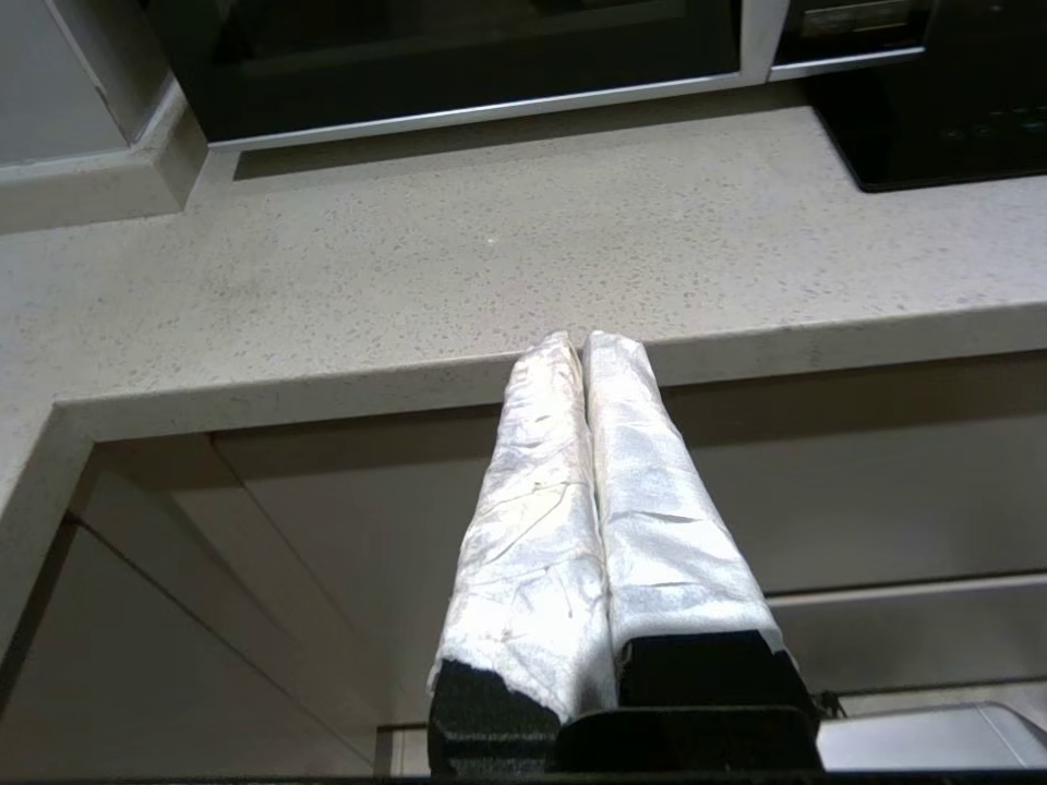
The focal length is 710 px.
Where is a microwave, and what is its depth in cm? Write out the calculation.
Pixel: (303, 72)
Edge pixels: (175, 74), (813, 74)
Size in pixels = 813 − 175 = 638 px
True size ≈ 41.1 cm
Distance = focal length × true size / size in pixels = 710 × 41.1 / 638 = 45.7 cm
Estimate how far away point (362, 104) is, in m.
0.466
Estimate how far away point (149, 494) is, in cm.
49.1
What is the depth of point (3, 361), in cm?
42.2
